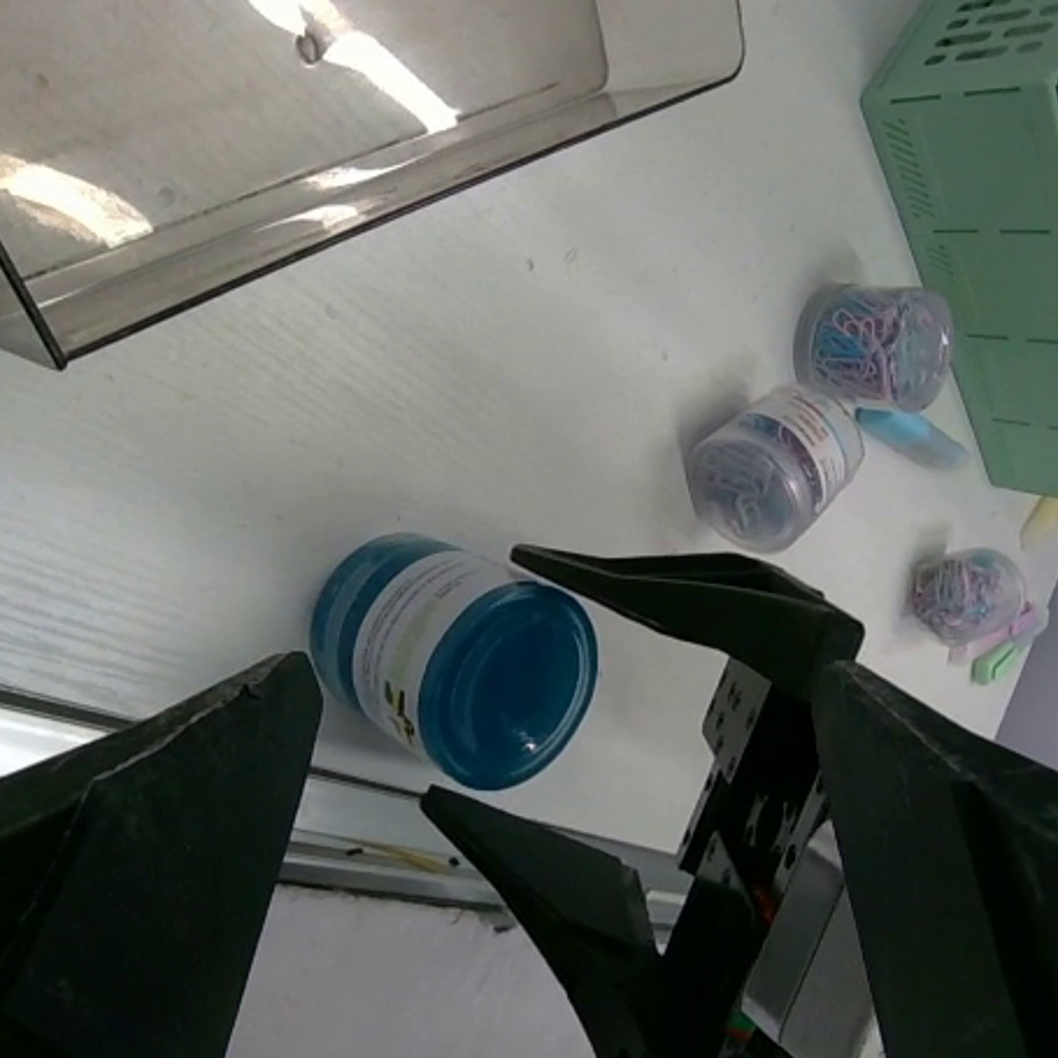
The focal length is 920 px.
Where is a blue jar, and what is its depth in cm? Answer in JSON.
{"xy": [463, 656], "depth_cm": 25.7}
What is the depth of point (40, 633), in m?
0.24
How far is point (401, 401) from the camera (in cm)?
29.9
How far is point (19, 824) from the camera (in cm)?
7.6
